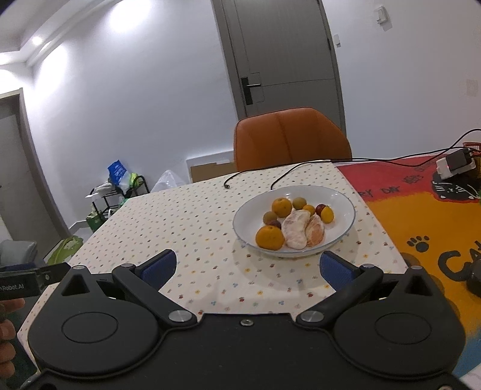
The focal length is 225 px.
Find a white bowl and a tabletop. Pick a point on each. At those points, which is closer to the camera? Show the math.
White bowl: at (343, 206), depth ≈ 37.4 cm
Tabletop: at (192, 227), depth ≈ 47.3 cm
Depths: 37.4 < 47.3
Closer to the camera: white bowl
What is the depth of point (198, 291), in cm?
30.3
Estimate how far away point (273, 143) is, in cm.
82.4
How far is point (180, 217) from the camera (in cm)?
52.8
